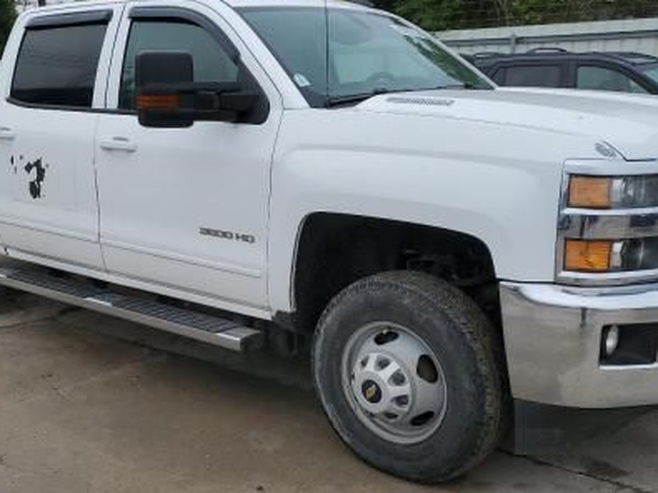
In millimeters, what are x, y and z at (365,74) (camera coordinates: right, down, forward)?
(167, -799, 4225)

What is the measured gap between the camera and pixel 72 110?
15.5ft

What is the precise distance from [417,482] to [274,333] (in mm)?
995

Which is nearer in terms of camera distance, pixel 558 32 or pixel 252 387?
pixel 252 387

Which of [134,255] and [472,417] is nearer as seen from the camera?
[472,417]

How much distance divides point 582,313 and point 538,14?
27514mm

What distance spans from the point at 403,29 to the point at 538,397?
8.05 ft

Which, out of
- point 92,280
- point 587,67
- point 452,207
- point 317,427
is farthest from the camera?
point 587,67

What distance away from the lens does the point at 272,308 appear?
3988 mm

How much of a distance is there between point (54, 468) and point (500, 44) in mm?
13607

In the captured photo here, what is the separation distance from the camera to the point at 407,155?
3396 millimetres

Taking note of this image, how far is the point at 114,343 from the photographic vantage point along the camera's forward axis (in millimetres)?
5598

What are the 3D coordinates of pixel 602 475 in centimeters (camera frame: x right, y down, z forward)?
(115, 97, 384)

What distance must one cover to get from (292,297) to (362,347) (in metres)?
0.40

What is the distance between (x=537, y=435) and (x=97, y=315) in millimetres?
3760

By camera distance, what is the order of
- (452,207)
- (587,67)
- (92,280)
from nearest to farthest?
(452,207) < (92,280) < (587,67)

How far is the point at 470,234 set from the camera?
324 cm

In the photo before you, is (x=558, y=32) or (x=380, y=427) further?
(x=558, y=32)

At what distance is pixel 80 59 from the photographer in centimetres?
482

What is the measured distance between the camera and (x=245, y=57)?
3.99 metres

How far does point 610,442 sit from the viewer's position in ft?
13.6

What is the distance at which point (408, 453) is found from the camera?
361 cm

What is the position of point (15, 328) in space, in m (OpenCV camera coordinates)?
(-2.11, 0.55, 5.92)
